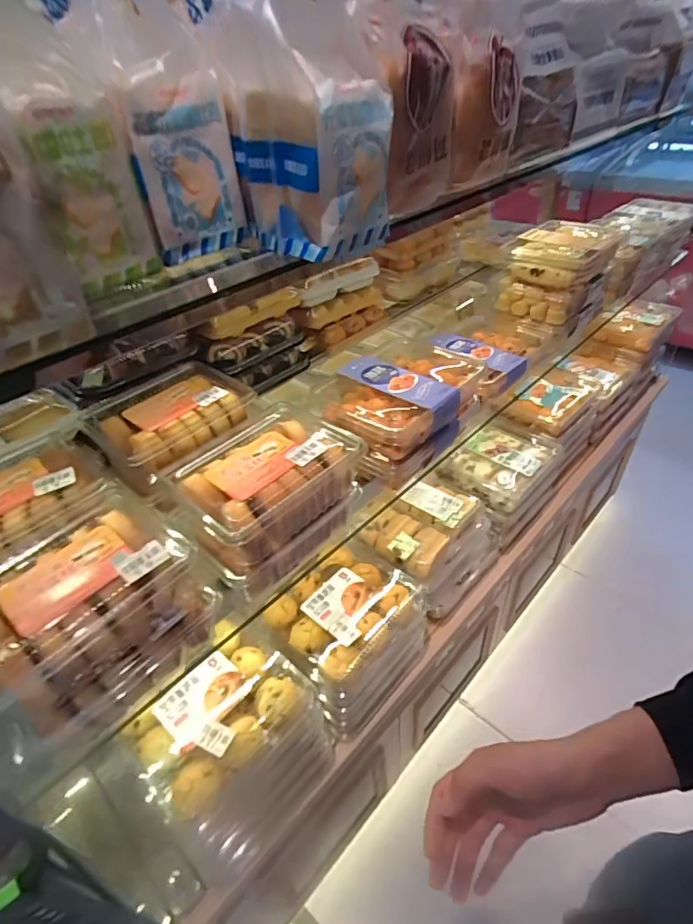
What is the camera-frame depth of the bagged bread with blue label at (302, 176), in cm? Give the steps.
Edge pixels: (332, 91), (332, 260)
Physical span across the line of sight ≈ 17.5 cm
Span in pixels = 260 - 91 = 169 px
Focal length ≈ 490 px
Distance = focal length · physical span / span in pixels = 490 · 17.5 / 169 = 50.7 cm
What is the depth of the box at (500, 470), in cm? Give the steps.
Edge pixels: (468, 440), (543, 492)
Physical span across the line of sight ≈ 19.2 cm
Span in pixels = √((543 - 468)² + (492 - 440)²) = 91 px
Distance = focal length · physical span / span in pixels = 490 · 19.2 / 91 = 103.4 cm
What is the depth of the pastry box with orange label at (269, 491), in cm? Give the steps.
Edge pixels: (201, 547), (359, 438)
Physical span across the line of sight ≈ 22.1 cm
Span in pixels = √((359 - 201)² + (547 - 438)²) = 192 px
Distance = focal length · physical span / span in pixels = 490 · 22.1 / 192 = 56.4 cm
